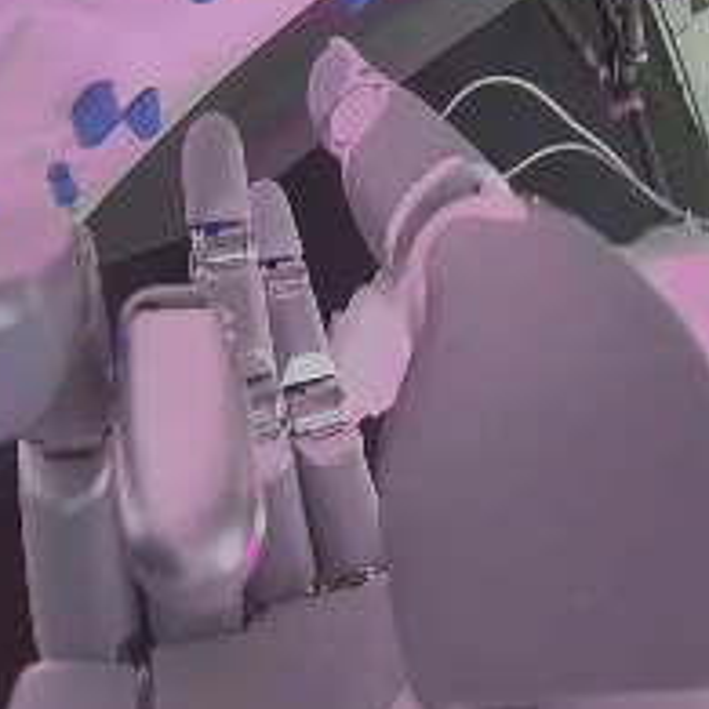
distance the spot at (x=27, y=27) to the spot at (x=514, y=9) (cm): 64.6
more distant: the spot at (x=12, y=183) or the spot at (x=467, y=23): spot at (x=467, y=23)
camera distance the spot at (x=619, y=49) minus the spot at (x=165, y=41) (cm): 36.8
the spot at (x=467, y=23) to the spot at (x=165, y=41) straight line (cm): 47.1
which farther the spot at (x=514, y=9) or the spot at (x=27, y=27): spot at (x=514, y=9)
the spot at (x=623, y=5) observed depth (cm): 53.5
Euclidean distance the spot at (x=12, y=183) to the spot at (x=623, y=5) (cm): 70.7
